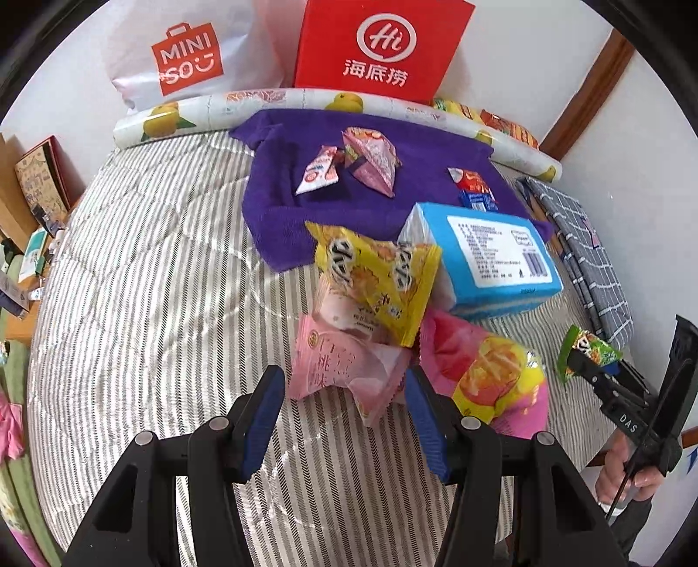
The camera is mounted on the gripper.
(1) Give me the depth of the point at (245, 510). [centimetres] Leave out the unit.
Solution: 12.5
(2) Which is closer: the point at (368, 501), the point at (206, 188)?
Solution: point at (368, 501)
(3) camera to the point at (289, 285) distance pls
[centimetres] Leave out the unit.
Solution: 20.5
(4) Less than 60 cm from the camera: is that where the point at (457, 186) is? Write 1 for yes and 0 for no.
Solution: 1
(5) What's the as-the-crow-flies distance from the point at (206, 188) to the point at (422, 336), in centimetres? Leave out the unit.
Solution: 24.8
